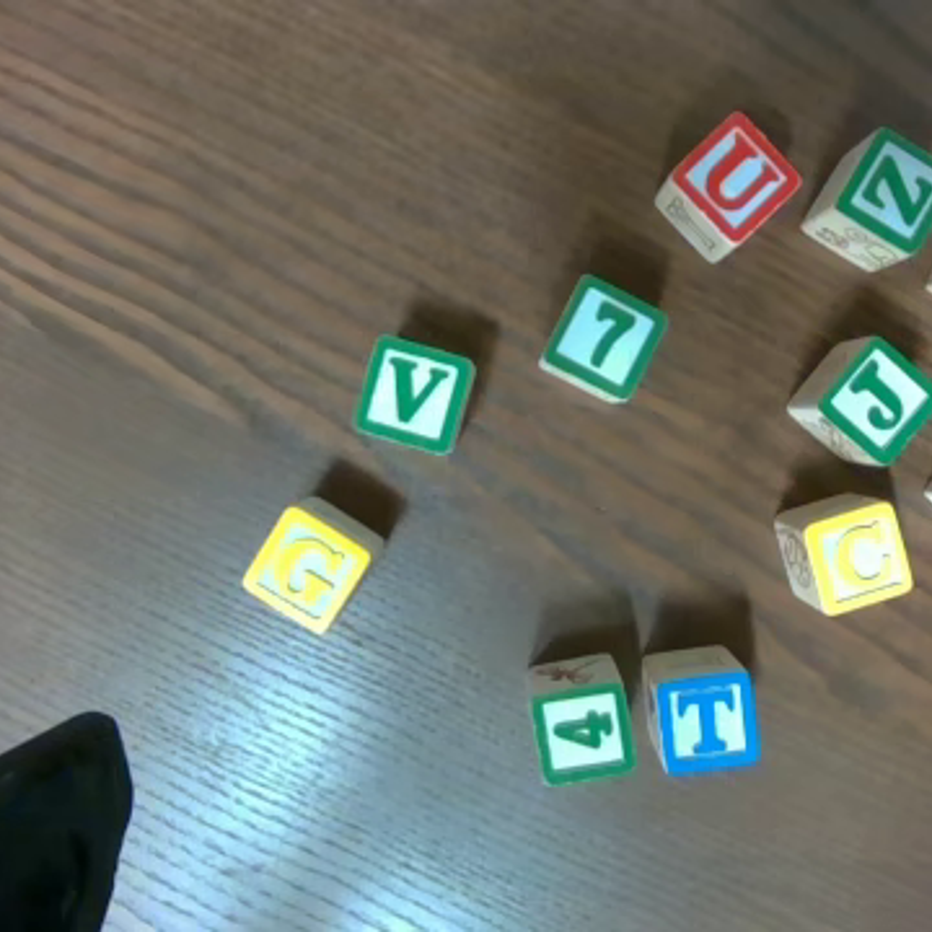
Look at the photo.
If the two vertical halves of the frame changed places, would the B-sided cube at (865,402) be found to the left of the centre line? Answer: Yes.
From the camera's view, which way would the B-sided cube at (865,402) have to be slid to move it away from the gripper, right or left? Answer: Right.
